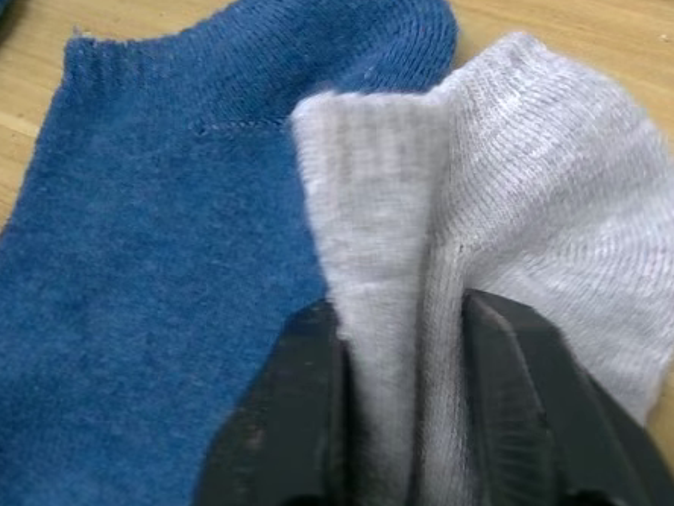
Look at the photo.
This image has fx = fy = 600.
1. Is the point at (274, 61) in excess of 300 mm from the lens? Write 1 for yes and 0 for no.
0
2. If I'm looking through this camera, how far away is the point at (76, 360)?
Maybe 110 mm.
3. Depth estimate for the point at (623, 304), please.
Somewhere near 103 mm.
